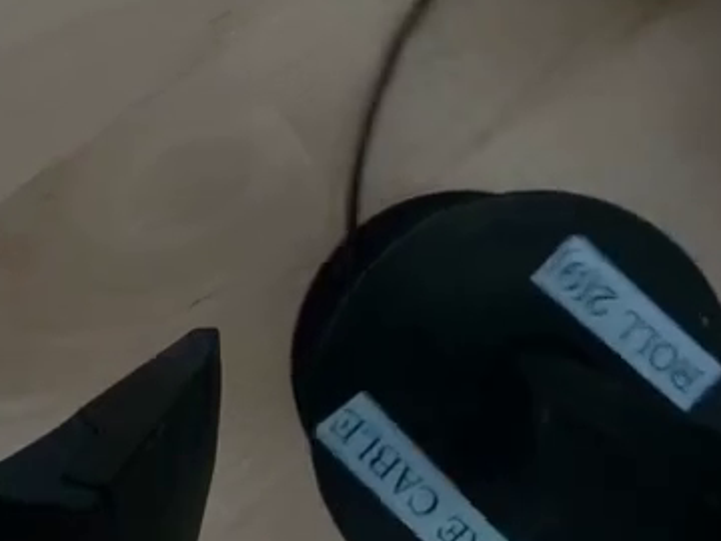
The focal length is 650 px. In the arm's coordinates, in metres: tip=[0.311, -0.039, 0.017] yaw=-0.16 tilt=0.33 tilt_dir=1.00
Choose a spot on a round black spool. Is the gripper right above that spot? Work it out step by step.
Round black spool: pixel (425, 319)
Where the gripper would land: (348, 357)
Gap right in the picture ≈ 0.008 m
Gap up in the picture ≈ 0.009 m
Picture right, in the arm's axes = (cos(yaw), sin(yaw)) = (cos(-0.16), sin(-0.16)) = (0.987, -0.159)
Picture up, in the arm's axes = (-sin(yaw), cos(yaw)) = (0.159, 0.987)
Move = gap right · picture right + gap up · picture up = 0.008 · (0.987, -0.159) + 0.009 · (0.159, 0.987) = (0.009, 0.008) m
Target = tip + move = (0.311, -0.039) + (0.009, 0.008) = (0.320, -0.031) m
Distance to move = √(0.009² + 0.008²) = 0.012 m
Lined up (within 0.02 m)? 0.012 < 0.02, so yes
